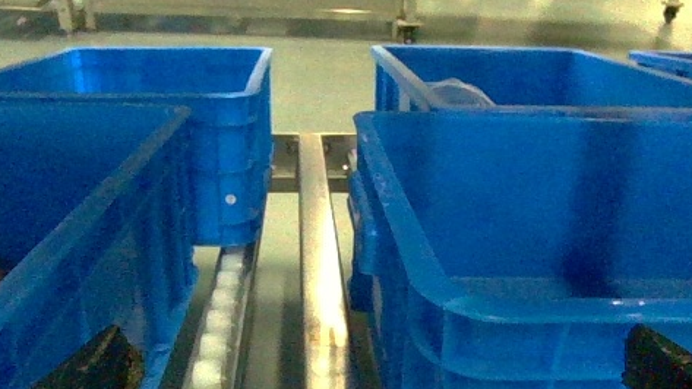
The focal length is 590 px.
Operator: How far in the gripper's pointing direction does the blue box near (x=101, y=259) lie beyond the fingertips? [cm] Answer in JSON.
Robot: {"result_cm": 17.7}
Operator: Which side of the fingers is the blue box near (x=101, y=259) on, and how far over? [cm] Answer in JSON. Count right as positive.
Robot: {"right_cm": -12.5}
